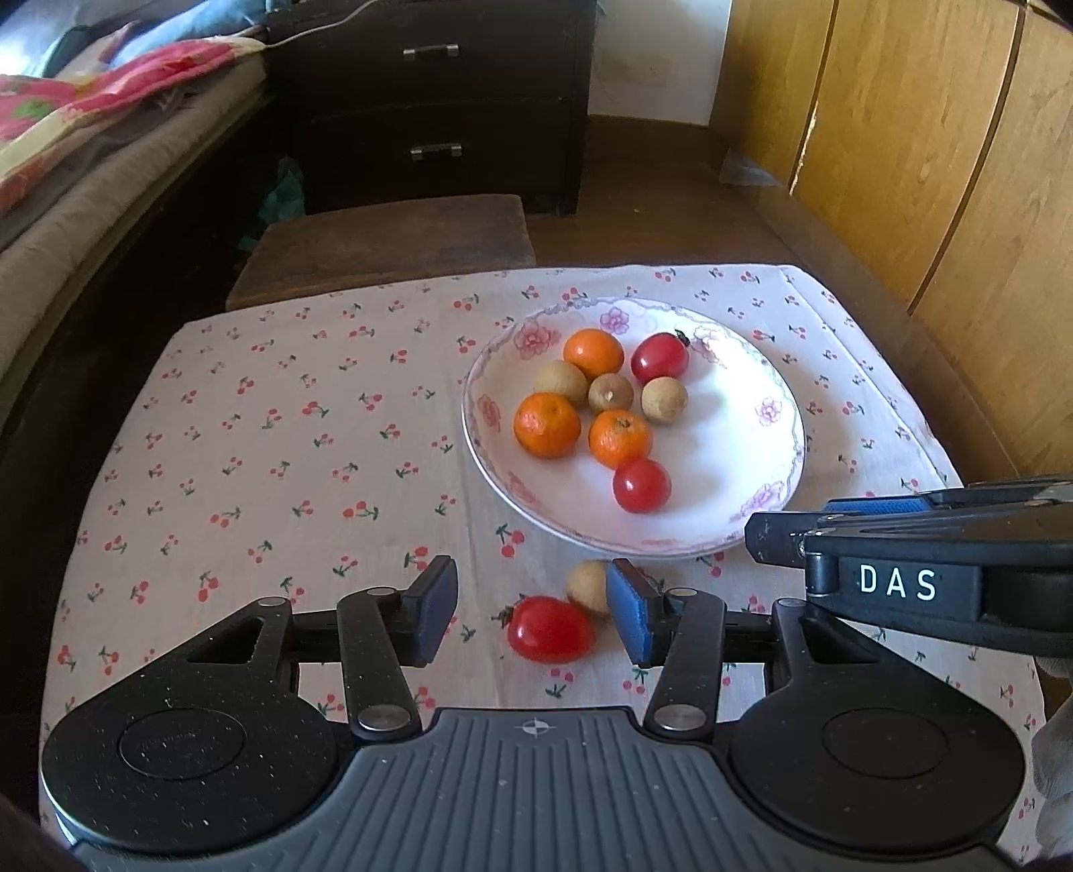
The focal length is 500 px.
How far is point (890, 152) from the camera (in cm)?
56.9
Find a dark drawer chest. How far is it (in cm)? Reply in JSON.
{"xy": [436, 100], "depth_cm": 70.6}
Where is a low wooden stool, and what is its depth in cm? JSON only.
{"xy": [381, 242], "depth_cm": 41.8}
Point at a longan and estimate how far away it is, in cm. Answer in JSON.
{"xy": [587, 587], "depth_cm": 20.8}
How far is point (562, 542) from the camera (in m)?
0.24
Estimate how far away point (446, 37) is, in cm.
61.0
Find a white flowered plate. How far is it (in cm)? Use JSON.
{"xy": [770, 429], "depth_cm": 26.4}
